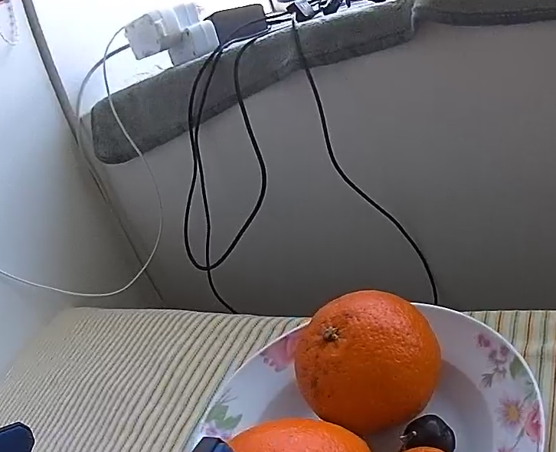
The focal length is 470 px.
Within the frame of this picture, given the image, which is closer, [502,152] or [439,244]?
[502,152]

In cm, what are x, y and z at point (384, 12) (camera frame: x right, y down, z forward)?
(7.5, -17.5, 34.8)

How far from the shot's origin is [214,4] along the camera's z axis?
933 mm

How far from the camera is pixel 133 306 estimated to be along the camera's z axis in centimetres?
66.1

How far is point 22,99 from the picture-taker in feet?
1.741

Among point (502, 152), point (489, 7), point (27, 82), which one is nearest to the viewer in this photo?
point (489, 7)

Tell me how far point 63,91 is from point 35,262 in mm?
221

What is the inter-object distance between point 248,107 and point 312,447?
350 mm

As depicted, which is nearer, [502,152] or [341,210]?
[502,152]

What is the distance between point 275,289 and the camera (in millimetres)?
555

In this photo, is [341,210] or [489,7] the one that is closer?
[489,7]

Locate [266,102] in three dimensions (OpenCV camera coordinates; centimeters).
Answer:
(-1.4, -11.6, 43.4)

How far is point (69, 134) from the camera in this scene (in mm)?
593

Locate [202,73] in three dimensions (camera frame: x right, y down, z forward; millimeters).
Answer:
(-81, -153, 456)

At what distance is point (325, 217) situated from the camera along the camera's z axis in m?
0.472

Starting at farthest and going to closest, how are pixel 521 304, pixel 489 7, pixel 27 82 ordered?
pixel 27 82, pixel 521 304, pixel 489 7

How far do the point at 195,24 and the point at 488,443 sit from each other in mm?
486

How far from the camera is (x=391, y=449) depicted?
0.697 ft

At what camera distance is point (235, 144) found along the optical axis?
474mm

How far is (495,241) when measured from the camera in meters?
0.400

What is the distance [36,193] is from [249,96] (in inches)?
12.17

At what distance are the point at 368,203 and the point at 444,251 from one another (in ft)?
0.283

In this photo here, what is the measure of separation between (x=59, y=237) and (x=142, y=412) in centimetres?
33.7
